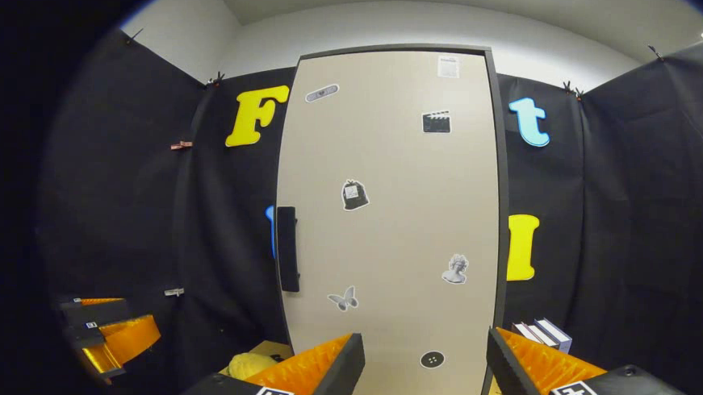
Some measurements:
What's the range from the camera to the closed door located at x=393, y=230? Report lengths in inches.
I'd estimate 14.6 in.
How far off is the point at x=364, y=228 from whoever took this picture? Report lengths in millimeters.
The point at x=364, y=228 sits about 379 mm away.
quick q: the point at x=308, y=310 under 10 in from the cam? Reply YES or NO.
NO
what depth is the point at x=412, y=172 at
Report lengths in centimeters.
It's 37.7 cm away.
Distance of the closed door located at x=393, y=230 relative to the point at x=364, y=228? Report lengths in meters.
roughly 0.043 m
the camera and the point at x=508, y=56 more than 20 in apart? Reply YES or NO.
YES
